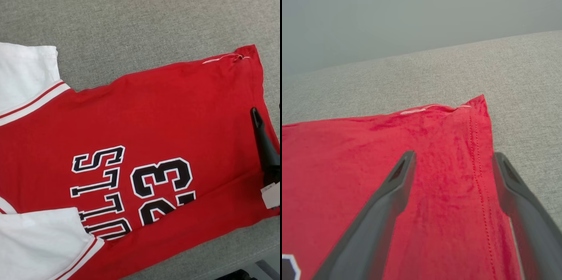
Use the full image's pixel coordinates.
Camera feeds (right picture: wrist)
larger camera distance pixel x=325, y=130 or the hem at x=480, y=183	pixel x=325, y=130
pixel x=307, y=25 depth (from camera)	47.3 centimetres
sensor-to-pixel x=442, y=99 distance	20.6 centimetres
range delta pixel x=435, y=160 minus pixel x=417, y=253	3.7 centimetres
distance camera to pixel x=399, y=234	12.6 centimetres
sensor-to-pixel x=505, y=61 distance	23.8 centimetres
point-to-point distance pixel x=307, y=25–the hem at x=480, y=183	55.0 centimetres
